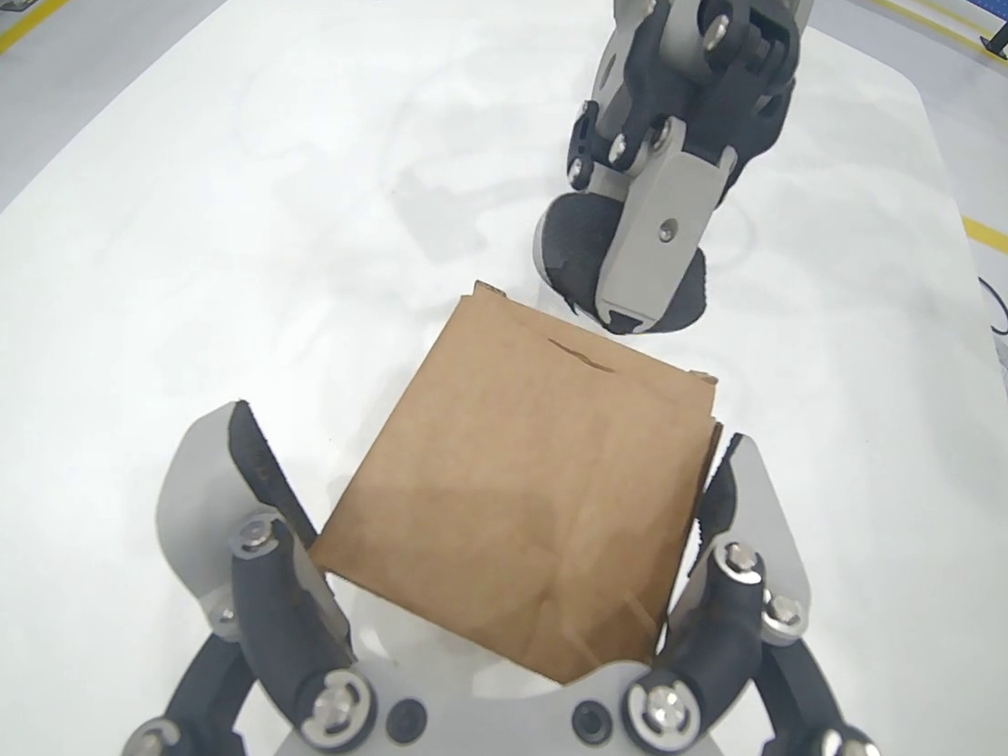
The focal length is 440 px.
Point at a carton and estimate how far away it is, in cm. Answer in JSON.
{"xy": [533, 509], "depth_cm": 10.3}
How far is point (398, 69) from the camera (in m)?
0.282
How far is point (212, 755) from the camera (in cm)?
6.6
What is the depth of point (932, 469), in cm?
22.8
